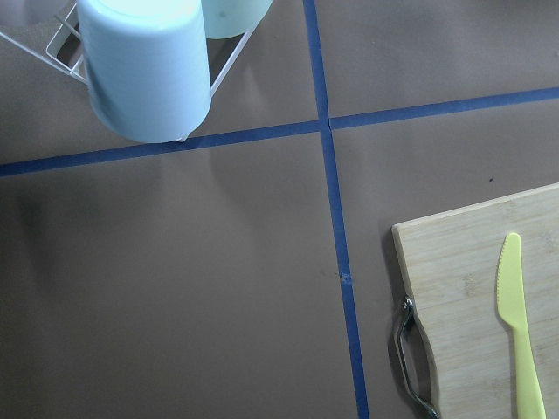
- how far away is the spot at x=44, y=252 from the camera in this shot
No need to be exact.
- Roughly 34cm from the viewpoint.
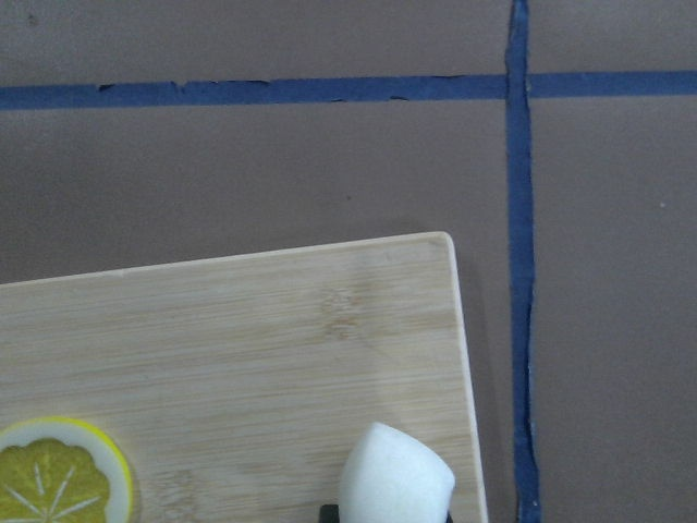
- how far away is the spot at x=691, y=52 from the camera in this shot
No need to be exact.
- Roughly 20cm from the viewpoint.
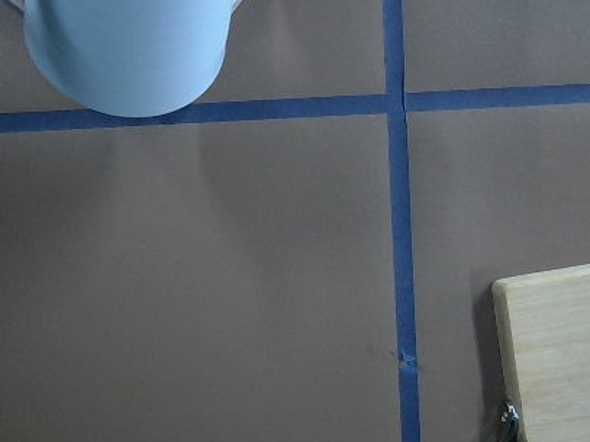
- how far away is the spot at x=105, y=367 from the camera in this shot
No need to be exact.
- Roughly 34cm from the viewpoint.
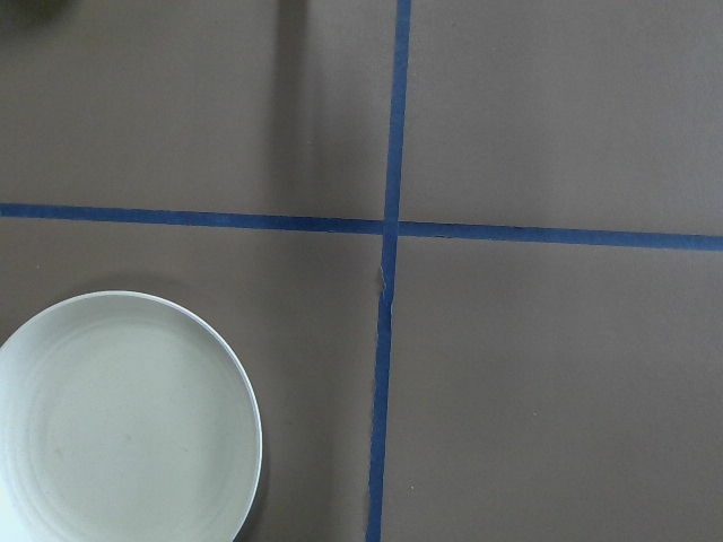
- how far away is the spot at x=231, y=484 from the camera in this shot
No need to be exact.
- Roughly 36cm from the viewpoint.
